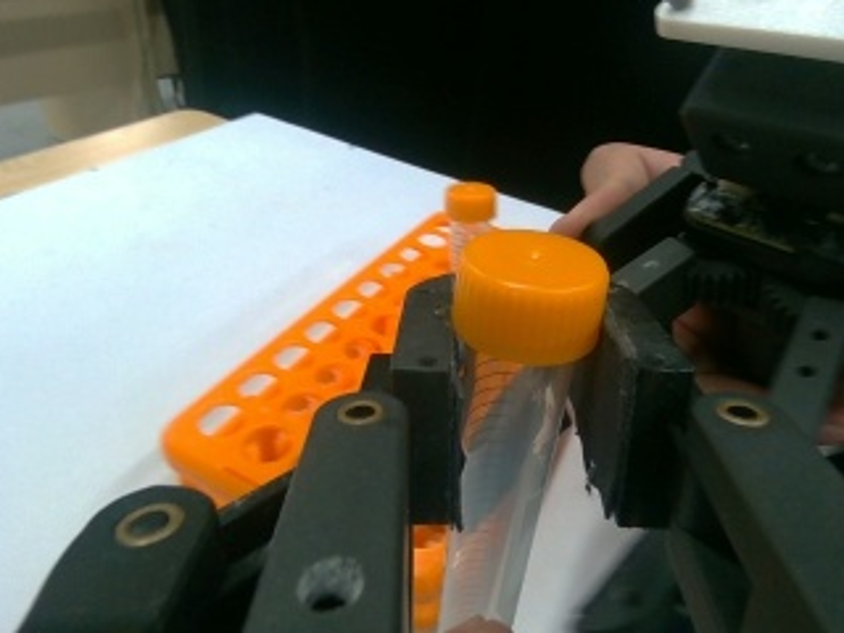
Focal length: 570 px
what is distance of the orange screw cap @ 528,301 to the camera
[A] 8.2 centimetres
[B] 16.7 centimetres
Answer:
A
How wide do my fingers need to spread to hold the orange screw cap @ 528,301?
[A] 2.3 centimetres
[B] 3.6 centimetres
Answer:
A
